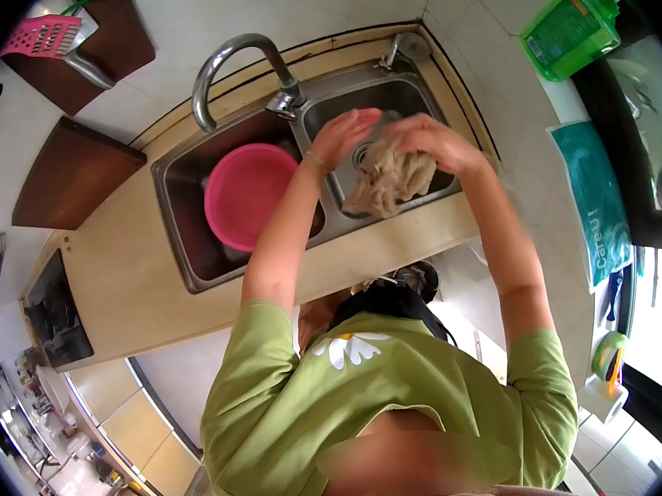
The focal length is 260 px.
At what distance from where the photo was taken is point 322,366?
0.233m

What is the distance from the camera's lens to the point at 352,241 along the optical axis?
50.5 centimetres

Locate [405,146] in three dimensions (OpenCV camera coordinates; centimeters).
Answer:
(7.6, -10.4, 23.8)

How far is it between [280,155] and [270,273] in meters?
0.408

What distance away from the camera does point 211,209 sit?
2.161 feet

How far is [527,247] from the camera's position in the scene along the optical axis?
24.0 cm

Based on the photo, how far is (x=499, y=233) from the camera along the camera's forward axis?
256mm

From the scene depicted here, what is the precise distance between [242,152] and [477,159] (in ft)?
1.908

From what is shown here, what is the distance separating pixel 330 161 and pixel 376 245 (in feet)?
0.656

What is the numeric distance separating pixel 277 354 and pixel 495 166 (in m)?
0.494

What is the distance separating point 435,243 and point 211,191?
0.593 metres

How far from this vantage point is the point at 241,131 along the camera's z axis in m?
0.709

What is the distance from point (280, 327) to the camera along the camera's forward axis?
0.834ft

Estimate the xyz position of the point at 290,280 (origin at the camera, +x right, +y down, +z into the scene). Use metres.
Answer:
(-0.054, 0.044, 0.342)

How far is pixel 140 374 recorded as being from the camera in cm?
139.1

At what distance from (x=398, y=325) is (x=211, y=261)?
523mm

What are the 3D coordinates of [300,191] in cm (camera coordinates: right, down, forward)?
(-4.4, -8.1, 36.0)

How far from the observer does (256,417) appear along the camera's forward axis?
16.0 cm
